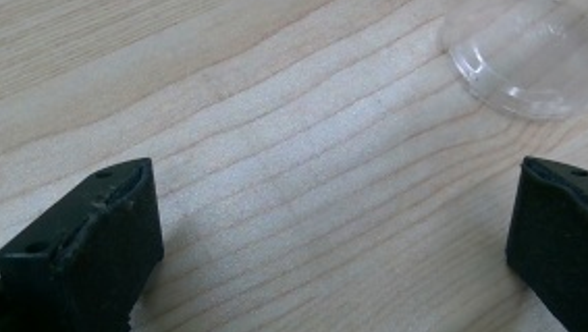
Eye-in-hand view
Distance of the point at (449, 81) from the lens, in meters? 0.122
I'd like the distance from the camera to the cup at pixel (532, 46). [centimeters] 12.8
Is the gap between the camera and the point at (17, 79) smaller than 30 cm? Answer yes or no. Yes.
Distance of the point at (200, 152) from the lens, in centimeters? 11.2
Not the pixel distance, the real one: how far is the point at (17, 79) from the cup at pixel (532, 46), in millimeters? 142
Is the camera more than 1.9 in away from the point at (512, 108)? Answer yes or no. Yes.
